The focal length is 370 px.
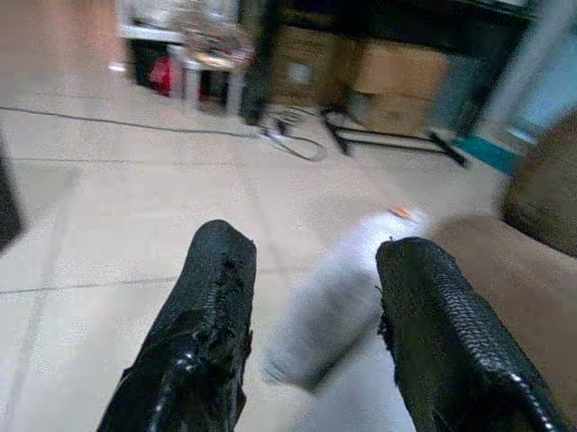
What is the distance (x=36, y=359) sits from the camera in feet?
2.391

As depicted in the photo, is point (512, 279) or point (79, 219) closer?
point (512, 279)

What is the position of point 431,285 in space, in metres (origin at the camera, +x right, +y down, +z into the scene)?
(0.028, 0.014, 0.073)

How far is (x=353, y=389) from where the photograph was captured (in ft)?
1.345

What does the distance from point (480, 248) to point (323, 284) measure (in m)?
0.254

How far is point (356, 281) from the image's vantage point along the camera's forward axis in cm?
54.7

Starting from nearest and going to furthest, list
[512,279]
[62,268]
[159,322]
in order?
[159,322], [512,279], [62,268]

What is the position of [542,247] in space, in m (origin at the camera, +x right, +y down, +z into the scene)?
(0.424, 0.057, 0.621)

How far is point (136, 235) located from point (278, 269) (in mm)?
410

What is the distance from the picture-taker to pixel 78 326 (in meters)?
0.800

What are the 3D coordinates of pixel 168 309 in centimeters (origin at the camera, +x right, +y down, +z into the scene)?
(-2.2, 1.7, 6.5)

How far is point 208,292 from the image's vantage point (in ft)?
0.215

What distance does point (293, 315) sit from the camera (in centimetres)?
69.8

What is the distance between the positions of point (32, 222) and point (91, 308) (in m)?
0.352

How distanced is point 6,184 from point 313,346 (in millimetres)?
842

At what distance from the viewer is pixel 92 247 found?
0.971 meters

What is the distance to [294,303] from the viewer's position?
0.708 m

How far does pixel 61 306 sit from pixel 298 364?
55.5cm

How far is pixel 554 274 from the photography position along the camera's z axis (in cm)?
54.2

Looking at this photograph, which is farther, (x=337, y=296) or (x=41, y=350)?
(x=41, y=350)

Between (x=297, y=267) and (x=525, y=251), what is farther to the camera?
(x=297, y=267)

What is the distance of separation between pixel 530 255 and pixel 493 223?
0.109 m

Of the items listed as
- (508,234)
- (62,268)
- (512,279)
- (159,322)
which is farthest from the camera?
(62,268)
